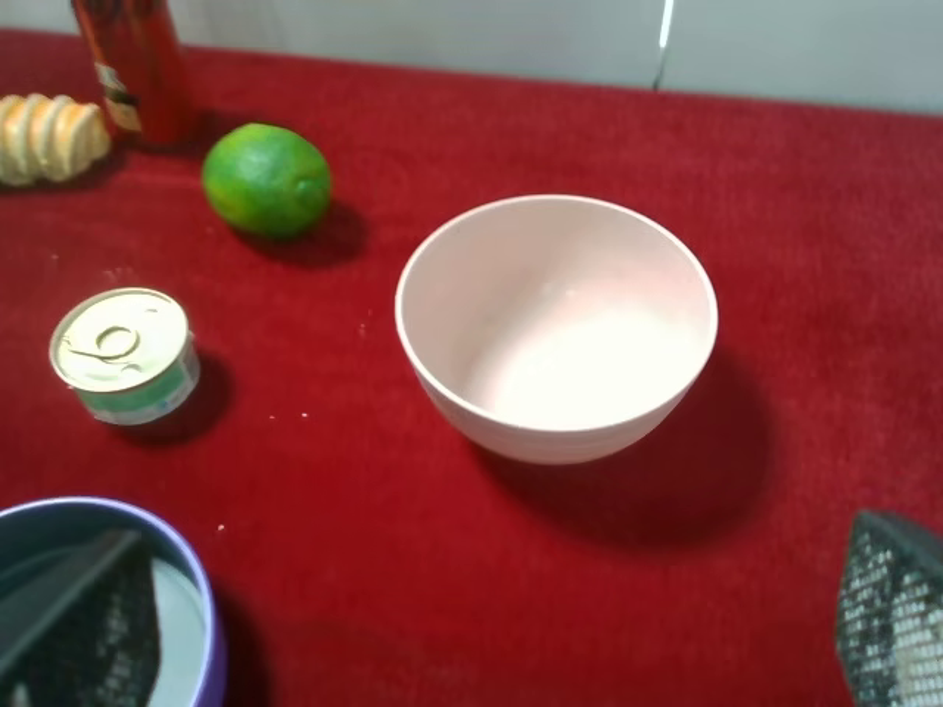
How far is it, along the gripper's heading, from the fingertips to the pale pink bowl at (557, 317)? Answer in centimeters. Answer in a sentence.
In the gripper's forward direction, the gap from the tips to the pale pink bowl at (557, 317) measures 35.5 centimeters.
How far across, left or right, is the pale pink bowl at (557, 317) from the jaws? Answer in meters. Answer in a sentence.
I need to move sideways to line up with the pale pink bowl at (557, 317), and the move is 0.053 meters right.
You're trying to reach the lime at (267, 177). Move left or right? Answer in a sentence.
Relative to my fingers, the lime at (267, 177) is on my left.
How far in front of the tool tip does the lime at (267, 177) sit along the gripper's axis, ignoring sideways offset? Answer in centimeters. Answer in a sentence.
The forward distance from the fingertips along the gripper's axis to the lime at (267, 177) is 40.5 centimeters.
